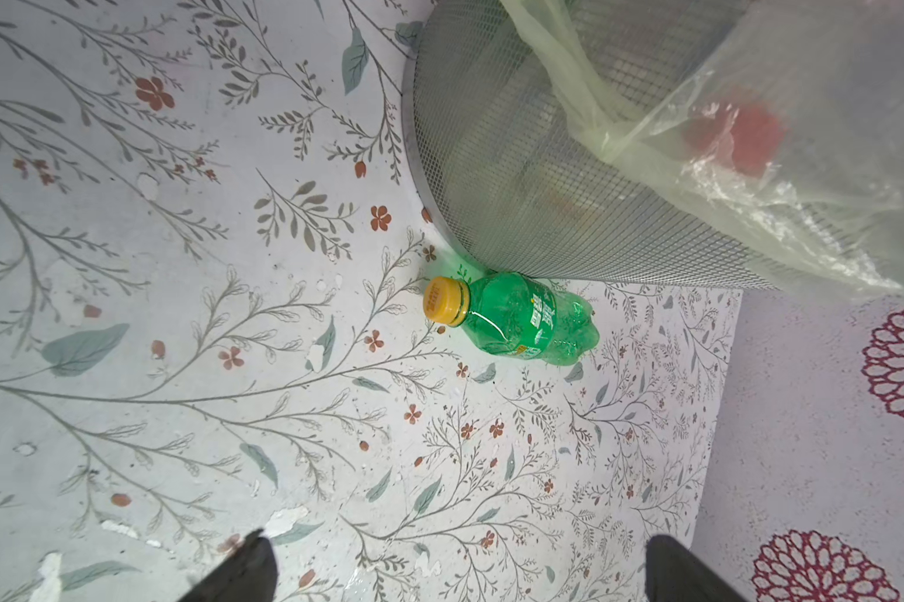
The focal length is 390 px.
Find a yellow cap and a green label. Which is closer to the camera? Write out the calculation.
Yellow cap: at (445, 294), depth ~ 25.8 cm
Green label: at (539, 331), depth ~ 29.1 cm
Depths: 25.8 < 29.1
Closer: yellow cap
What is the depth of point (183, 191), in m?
0.201
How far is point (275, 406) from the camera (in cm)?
23.6
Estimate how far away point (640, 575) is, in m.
0.539
